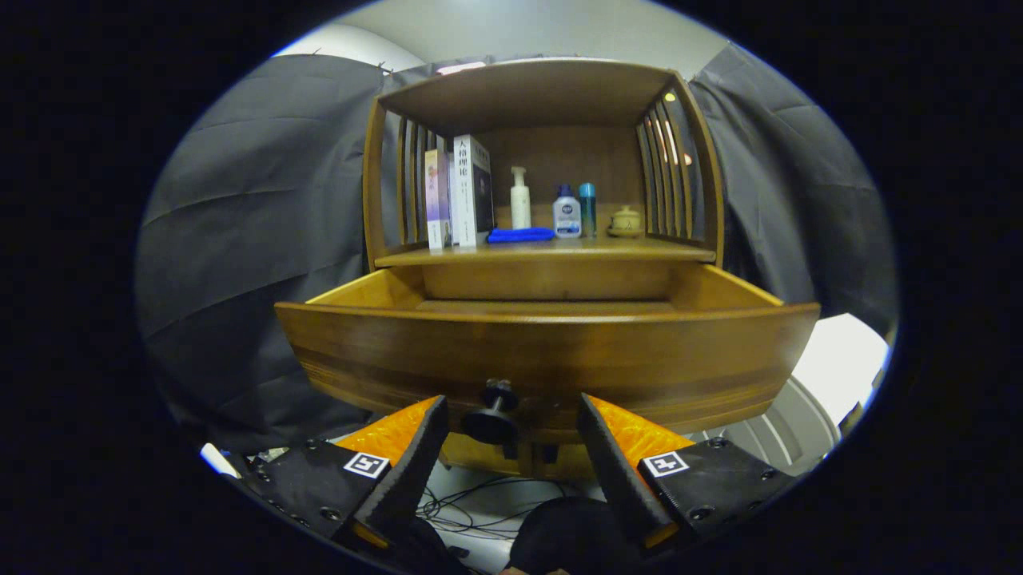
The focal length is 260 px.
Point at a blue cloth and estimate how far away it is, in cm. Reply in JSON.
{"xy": [534, 234], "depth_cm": 51.7}
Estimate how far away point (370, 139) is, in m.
0.32
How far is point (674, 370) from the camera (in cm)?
14.5
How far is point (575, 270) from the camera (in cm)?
44.6
